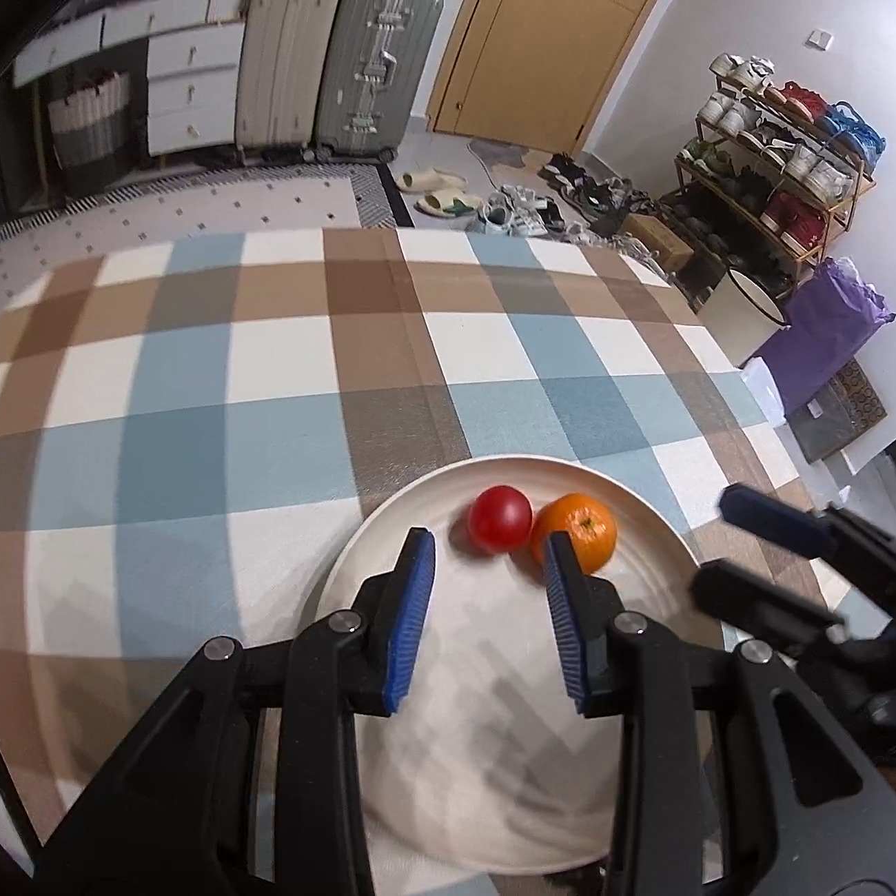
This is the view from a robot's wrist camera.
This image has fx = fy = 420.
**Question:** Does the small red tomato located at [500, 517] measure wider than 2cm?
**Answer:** Yes.

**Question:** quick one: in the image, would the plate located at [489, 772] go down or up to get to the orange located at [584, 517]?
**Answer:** up

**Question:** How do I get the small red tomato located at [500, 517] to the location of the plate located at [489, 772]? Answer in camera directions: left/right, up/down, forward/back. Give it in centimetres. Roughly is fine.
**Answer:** left: 1; down: 12; back: 5

